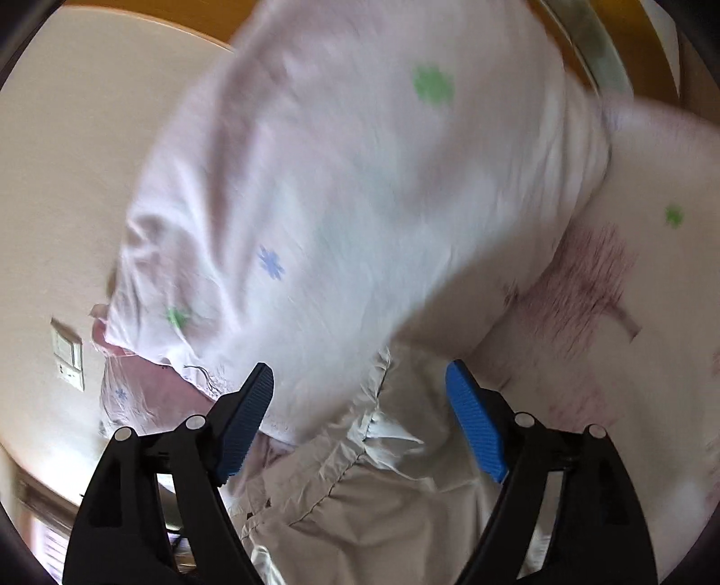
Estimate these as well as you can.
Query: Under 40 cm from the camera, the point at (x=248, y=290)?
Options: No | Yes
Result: Yes
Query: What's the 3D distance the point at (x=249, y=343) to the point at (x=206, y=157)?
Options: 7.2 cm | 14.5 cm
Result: 14.5 cm
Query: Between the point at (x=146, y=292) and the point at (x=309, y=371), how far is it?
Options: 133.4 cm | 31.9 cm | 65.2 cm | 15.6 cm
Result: 15.6 cm
